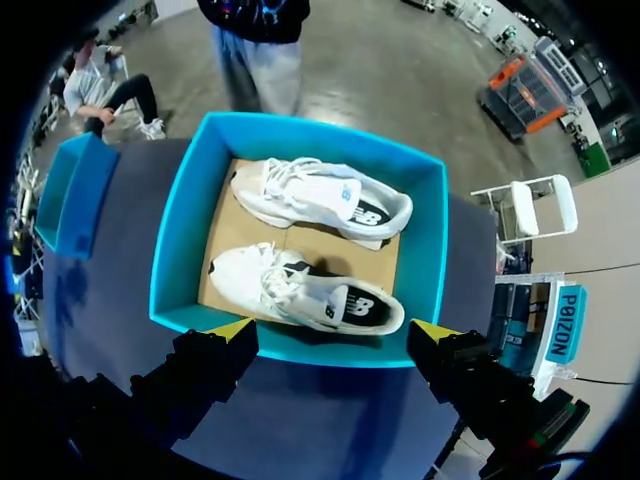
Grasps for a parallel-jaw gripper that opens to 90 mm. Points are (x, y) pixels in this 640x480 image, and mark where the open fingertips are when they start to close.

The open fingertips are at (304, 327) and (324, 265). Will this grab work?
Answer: Yes

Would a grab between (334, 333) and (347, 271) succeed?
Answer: Yes

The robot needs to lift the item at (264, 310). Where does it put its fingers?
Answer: [[305, 327], [321, 264]]

